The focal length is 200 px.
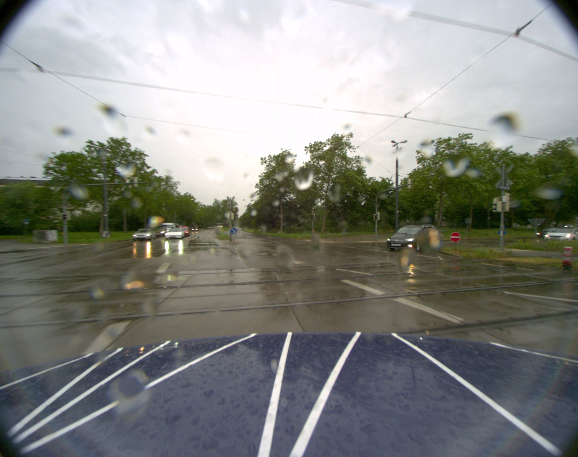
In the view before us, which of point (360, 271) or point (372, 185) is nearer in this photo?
point (360, 271)

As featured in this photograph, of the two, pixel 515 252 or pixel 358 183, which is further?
pixel 358 183

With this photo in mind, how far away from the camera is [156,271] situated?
760 cm

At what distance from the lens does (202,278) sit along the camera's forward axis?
660 centimetres

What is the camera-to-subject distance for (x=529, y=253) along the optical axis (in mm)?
12640

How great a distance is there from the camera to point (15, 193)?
104 feet

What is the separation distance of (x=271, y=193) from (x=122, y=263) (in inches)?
1073

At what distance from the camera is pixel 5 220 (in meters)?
30.3

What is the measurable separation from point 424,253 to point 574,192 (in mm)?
46706

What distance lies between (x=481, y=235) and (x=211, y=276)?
116 ft

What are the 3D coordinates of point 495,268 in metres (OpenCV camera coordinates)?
(8.56, 1.55, 8.47)

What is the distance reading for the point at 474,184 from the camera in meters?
22.9

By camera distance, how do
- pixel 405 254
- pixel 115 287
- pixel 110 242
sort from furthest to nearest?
pixel 110 242 → pixel 405 254 → pixel 115 287

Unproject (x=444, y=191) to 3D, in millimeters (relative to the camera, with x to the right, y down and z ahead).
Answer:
(23521, -5995, 31007)

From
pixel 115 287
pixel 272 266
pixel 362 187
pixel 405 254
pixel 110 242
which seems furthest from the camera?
pixel 362 187

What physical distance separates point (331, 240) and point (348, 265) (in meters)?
15.1

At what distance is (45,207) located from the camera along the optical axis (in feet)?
113

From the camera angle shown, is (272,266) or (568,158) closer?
(272,266)

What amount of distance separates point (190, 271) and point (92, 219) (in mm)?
57407

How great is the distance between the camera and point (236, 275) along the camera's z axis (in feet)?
22.6

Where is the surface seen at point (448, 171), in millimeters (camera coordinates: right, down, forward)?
(18706, -7006, 23982)

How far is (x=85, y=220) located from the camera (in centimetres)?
4477

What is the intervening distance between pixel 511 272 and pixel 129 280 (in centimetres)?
1344
